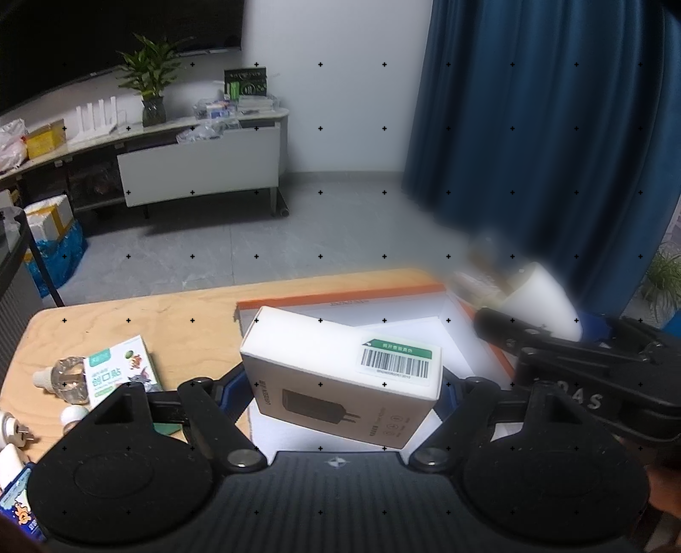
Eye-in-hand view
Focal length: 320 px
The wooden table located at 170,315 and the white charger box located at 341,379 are 295 millimetres apart.
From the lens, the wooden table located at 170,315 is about 324 millimetres away.
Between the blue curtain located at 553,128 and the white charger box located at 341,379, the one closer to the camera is the white charger box.
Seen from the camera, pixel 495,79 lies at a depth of 946 millimetres.
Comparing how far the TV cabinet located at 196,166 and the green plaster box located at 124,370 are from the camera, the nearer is the green plaster box.
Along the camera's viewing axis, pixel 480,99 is 1025 millimetres out.
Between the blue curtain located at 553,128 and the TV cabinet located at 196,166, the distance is 1207 millimetres.
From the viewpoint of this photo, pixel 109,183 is 1031 millimetres away.
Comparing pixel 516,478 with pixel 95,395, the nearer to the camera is pixel 516,478.
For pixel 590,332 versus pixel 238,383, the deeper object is pixel 590,332.
